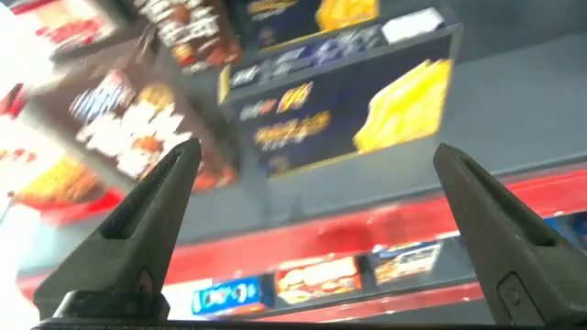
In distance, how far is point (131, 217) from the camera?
0.279 feet

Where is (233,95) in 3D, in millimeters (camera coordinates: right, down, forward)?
(-43, -51, 210)

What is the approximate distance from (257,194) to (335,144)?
0.088 meters

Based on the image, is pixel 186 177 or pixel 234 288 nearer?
pixel 186 177

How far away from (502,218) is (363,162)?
19.5 cm

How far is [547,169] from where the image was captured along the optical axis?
239 mm

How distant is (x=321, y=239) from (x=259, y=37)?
28.1cm

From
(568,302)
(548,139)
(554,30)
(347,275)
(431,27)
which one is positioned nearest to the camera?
(568,302)

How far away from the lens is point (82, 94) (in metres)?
0.196

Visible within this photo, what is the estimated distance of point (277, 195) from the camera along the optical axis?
0.928ft

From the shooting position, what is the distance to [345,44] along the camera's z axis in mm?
209

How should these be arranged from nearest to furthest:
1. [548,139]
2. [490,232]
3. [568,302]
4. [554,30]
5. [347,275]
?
[568,302]
[490,232]
[548,139]
[554,30]
[347,275]

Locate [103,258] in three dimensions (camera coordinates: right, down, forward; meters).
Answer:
(-0.046, 0.022, 0.072)

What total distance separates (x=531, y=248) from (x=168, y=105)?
21.0cm

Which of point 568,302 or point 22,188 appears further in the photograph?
point 22,188

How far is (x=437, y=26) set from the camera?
7.78 inches

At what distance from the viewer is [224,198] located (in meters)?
0.296

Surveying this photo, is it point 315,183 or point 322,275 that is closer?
point 315,183

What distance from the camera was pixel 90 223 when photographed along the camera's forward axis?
1.051 ft

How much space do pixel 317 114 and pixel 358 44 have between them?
2.25 inches

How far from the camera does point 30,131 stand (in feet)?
0.732

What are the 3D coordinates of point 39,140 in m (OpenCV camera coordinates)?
(-0.200, -0.022, 0.231)

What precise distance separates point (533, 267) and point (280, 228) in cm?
20.9
